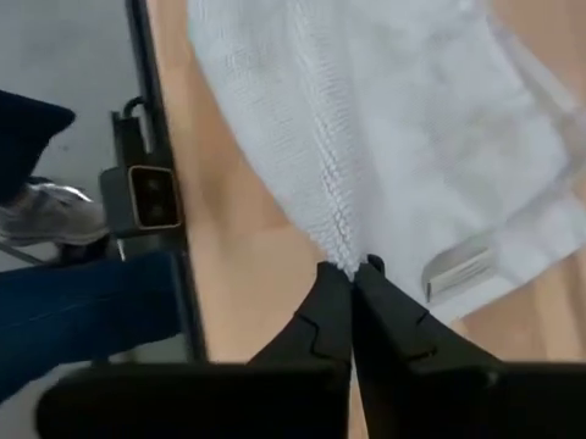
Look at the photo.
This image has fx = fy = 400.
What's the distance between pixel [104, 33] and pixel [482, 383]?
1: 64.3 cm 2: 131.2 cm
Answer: 2
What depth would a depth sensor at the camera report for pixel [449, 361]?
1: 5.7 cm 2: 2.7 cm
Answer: 1
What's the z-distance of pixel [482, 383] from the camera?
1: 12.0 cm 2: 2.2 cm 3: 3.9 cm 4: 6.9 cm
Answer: 3
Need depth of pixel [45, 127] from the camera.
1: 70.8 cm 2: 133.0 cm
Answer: 1
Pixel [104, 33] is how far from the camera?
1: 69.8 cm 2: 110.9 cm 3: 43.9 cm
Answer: 2
